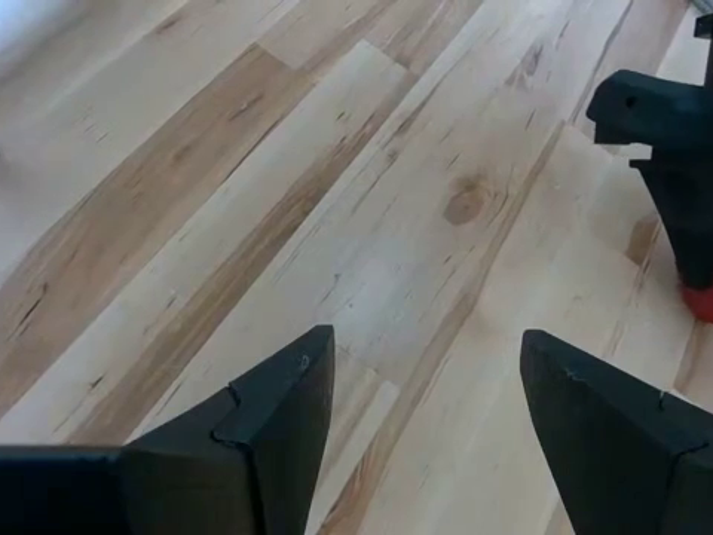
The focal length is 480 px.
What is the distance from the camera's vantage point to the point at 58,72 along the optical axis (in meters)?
0.253

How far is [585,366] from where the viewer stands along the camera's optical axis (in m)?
0.082

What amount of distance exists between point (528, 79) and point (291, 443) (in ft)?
1.031

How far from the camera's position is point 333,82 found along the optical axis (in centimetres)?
28.4

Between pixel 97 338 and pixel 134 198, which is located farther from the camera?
pixel 134 198

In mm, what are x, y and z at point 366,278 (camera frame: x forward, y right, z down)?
(249, 5, 6)

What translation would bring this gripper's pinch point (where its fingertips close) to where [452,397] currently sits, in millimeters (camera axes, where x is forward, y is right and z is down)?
(129, 32, 45)

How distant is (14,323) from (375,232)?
0.553 feet

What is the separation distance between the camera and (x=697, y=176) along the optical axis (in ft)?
0.761

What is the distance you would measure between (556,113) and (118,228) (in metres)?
0.271

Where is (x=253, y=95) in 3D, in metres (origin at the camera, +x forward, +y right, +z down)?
(0.271, -0.057, -0.095)

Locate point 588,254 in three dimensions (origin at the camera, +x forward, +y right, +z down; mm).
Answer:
(281, 140, -8)

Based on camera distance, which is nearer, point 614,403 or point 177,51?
point 614,403

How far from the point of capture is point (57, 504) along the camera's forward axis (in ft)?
0.120

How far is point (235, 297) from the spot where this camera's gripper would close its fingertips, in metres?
0.145

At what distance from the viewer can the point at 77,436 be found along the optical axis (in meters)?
0.203

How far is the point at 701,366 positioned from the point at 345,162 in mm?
241

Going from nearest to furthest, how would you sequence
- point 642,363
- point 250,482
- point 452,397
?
point 250,482, point 452,397, point 642,363

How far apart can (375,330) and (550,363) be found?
157 mm

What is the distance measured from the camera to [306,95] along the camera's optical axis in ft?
0.913

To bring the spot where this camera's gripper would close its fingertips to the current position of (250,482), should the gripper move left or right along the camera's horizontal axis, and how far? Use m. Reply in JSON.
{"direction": "left", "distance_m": 0.029}

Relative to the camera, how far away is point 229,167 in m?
0.254

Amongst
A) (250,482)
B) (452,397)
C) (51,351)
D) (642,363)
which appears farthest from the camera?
(642,363)

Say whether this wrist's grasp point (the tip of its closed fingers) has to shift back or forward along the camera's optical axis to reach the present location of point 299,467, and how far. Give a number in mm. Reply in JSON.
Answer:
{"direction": "back", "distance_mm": 29}

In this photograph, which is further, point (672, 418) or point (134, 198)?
point (134, 198)

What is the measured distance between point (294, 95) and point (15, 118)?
0.450ft

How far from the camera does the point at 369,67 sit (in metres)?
0.294
